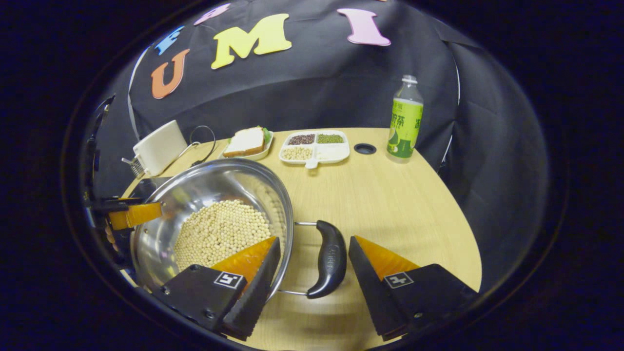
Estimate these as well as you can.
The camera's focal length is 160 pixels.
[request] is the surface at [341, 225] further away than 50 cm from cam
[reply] nope
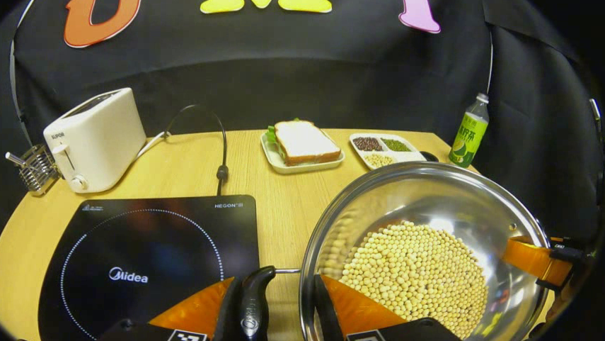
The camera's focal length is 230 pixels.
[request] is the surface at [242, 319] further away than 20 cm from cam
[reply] nope
